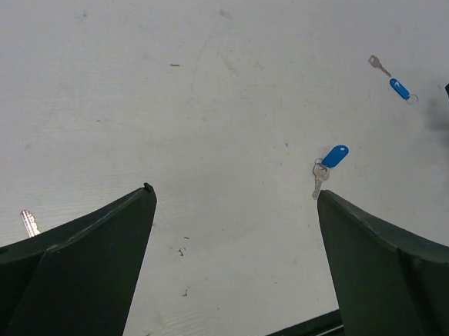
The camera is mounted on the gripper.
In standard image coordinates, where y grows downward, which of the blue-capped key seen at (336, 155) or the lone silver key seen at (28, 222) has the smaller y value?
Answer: the blue-capped key
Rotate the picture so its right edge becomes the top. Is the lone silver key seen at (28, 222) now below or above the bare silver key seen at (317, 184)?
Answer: below
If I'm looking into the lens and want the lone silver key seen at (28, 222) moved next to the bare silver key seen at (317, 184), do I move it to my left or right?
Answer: left
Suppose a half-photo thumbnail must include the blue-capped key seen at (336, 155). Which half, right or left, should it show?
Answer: right
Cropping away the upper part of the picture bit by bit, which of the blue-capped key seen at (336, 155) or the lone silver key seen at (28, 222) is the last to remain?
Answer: the lone silver key
